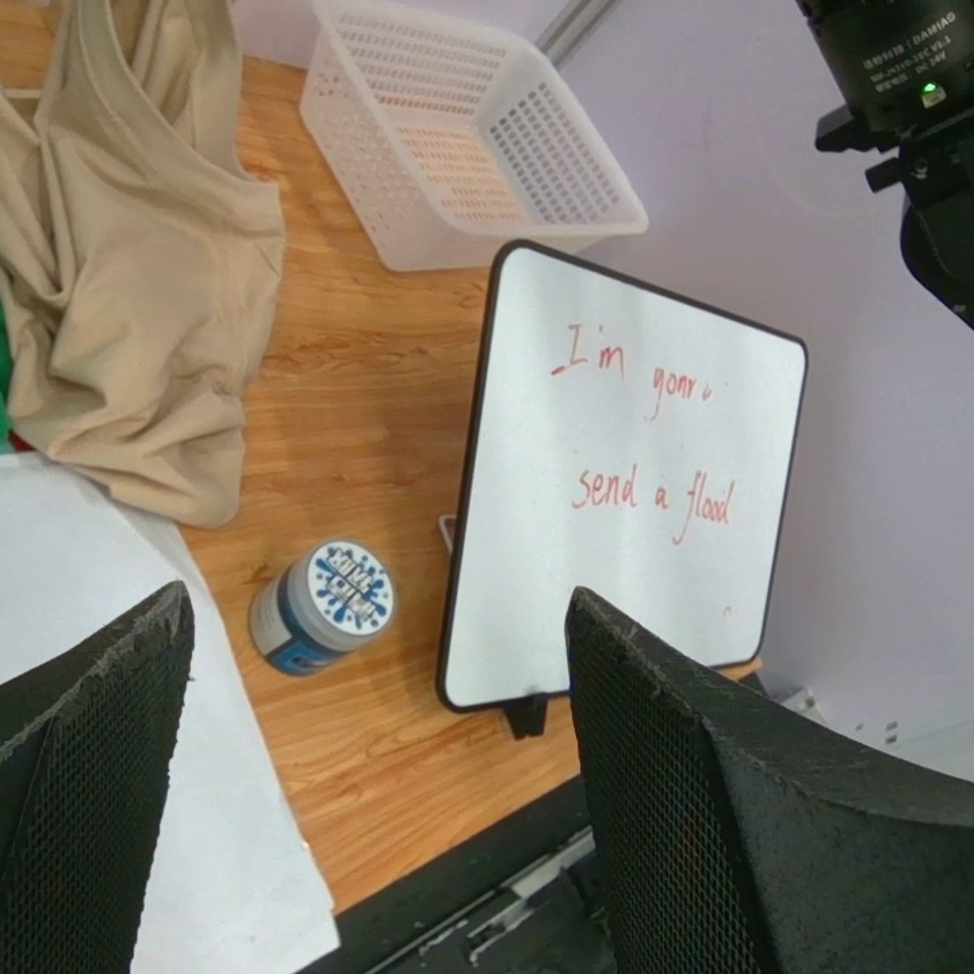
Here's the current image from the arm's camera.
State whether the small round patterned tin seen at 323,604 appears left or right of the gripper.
Left
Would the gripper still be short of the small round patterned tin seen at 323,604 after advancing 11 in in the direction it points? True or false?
False
